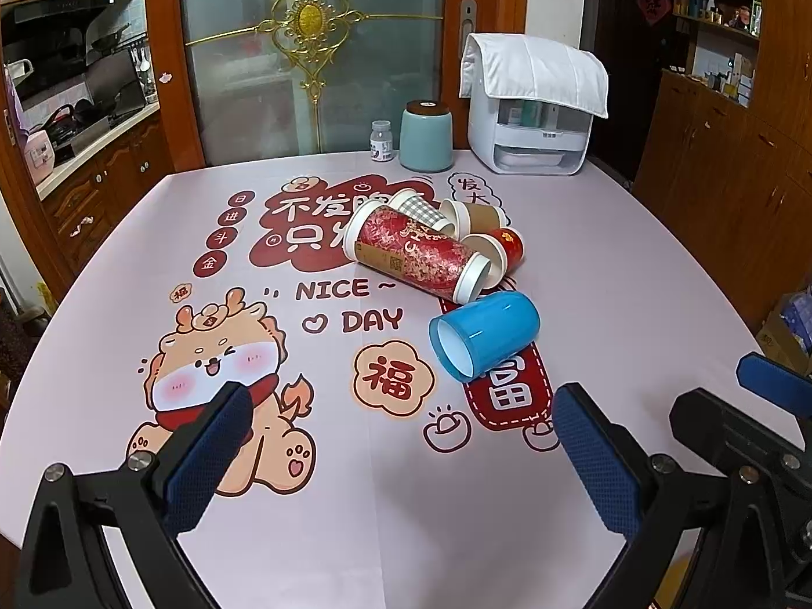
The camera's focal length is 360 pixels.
Looking at the gripper camera image, is the blue cup at column 488, row 330 wider than 4 centimetres? Write 1 for yes and 0 for no.
Answer:
1
camera frame: the location of the teal jar at column 427, row 120 relative to the small white bottle at column 382, row 138, as left/right, up/down, forward/back distances?
Answer:
Right 9.1 centimetres, up 0.4 centimetres, back 8.6 centimetres
The tall red patterned cup at column 382, row 238 is fixed. To meet it, should the small white bottle go farther from the camera or closer to the camera? Reply with one of those two words.
Answer:
Closer
Which direction in the image, down or up, should the tall red patterned cup at column 382, row 238 be moved toward the teal jar?
Answer:
Up
Check this for me: is the tall red patterned cup at column 382, row 238 wider than 10 centimetres? Write 1 for yes and 0 for no.
Answer:
0
